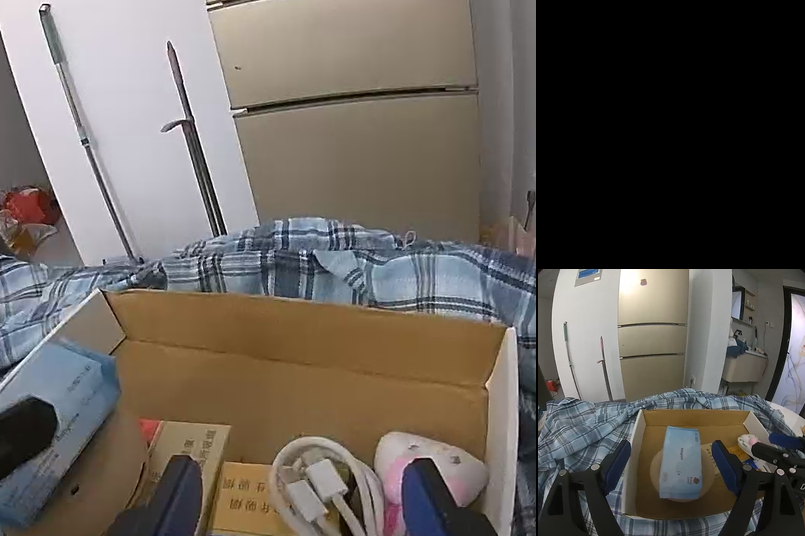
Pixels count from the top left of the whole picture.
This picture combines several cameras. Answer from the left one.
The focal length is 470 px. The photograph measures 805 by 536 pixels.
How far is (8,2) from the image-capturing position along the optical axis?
1331mm

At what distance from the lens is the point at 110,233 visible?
1813 mm

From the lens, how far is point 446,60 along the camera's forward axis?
2.760ft

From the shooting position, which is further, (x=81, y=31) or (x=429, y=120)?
(x=81, y=31)

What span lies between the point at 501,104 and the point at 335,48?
764 mm

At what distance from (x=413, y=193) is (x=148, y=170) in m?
0.999

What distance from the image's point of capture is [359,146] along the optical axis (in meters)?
0.972

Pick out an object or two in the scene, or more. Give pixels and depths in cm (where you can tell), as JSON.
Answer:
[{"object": "open cardboard box", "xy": [298, 357], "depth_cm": 24.5}, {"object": "light blue tissue pack", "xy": [61, 442]}]

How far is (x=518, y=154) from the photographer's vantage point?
52.91 inches

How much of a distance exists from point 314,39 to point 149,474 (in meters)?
0.899

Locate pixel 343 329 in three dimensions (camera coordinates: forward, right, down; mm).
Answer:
(225, 37, 30)

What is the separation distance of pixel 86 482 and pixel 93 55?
1.607m

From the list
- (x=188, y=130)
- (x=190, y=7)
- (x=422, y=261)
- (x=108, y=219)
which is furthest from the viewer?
(x=108, y=219)

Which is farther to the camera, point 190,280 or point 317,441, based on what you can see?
point 190,280

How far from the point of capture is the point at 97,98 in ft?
4.964

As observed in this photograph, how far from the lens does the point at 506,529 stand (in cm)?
11.0

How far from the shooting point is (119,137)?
5.191 ft

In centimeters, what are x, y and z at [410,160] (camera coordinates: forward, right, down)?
(96.6, 29.9, -23.9)
